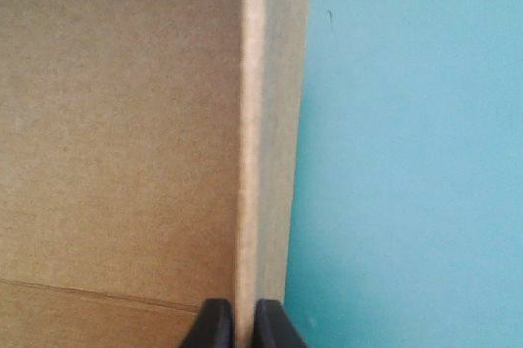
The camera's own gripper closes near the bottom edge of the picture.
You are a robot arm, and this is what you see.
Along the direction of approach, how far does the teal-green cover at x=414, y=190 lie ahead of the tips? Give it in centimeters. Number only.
13.3

